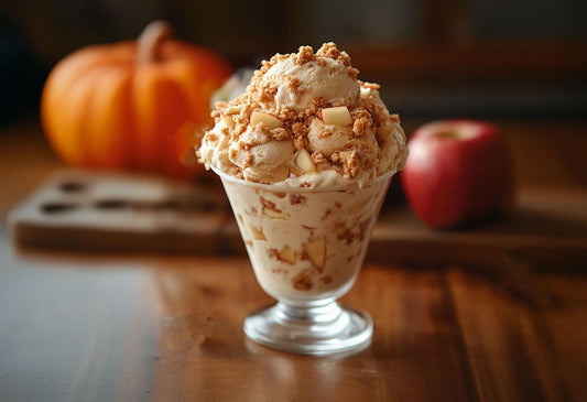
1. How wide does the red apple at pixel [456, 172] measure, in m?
0.081 metres
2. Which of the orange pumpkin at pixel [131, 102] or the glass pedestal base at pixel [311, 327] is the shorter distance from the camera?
The glass pedestal base
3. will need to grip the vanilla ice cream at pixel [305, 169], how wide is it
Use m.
0.115 metres
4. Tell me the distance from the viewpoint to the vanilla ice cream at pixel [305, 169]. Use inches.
27.6 inches
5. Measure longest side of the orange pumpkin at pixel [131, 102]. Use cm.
16.4 centimetres
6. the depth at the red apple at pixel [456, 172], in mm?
886 millimetres
